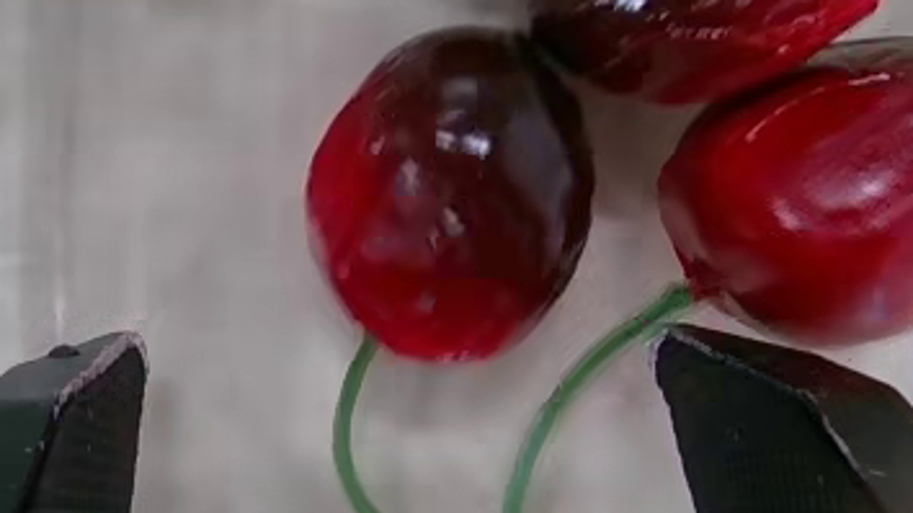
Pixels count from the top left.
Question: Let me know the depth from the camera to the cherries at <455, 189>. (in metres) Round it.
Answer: 0.09 m

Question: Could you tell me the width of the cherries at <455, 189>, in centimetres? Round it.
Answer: 3 cm

